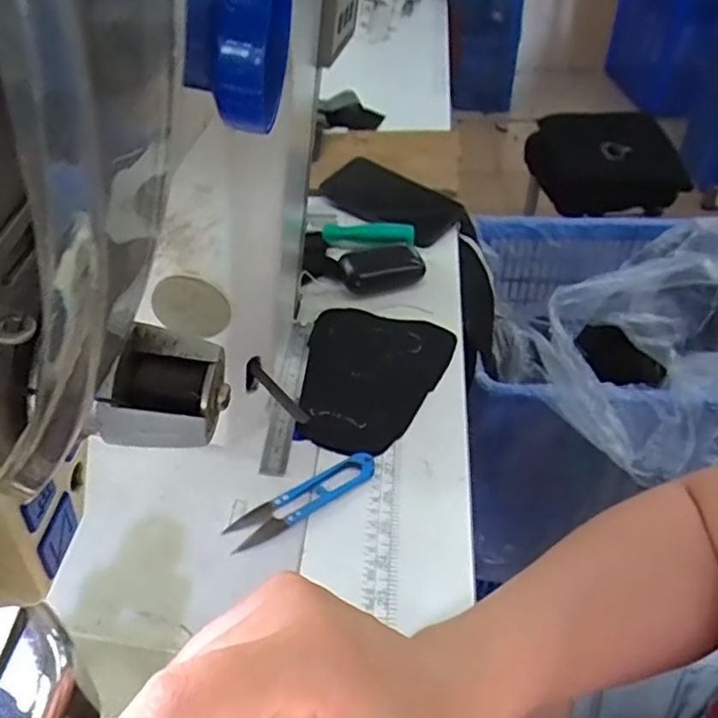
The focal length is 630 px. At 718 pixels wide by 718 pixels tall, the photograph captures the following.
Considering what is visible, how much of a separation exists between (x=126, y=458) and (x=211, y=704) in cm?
31.1

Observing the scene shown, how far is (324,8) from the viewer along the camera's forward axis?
0.40m

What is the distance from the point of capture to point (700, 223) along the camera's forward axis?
0.97 metres

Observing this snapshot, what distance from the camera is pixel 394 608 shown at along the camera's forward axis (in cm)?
39.6

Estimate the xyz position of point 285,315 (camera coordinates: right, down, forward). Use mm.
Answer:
(-68, -40, 585)

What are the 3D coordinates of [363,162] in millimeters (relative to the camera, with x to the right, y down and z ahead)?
(6, -246, 789)

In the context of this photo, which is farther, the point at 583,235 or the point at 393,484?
the point at 583,235

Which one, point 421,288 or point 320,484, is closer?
point 320,484

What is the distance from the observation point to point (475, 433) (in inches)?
32.91

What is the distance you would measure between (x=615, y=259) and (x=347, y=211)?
2.332ft

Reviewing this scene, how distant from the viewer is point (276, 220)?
0.36m

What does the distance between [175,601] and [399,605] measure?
14.0cm

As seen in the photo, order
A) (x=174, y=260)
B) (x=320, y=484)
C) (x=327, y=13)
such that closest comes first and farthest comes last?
1. (x=174, y=260)
2. (x=327, y=13)
3. (x=320, y=484)

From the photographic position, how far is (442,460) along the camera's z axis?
18.88 inches

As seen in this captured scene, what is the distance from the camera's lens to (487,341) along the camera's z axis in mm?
606

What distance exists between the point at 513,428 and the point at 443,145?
400mm

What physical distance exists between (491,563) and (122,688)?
684 millimetres

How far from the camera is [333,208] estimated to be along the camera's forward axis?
0.76m

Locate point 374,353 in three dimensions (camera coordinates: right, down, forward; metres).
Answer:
(0.014, -0.005, 0.556)

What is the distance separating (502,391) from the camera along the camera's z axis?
2.612 ft

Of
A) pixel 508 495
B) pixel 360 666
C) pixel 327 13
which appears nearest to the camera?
pixel 360 666

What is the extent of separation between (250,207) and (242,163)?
3.4cm

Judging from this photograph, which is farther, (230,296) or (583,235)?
(583,235)
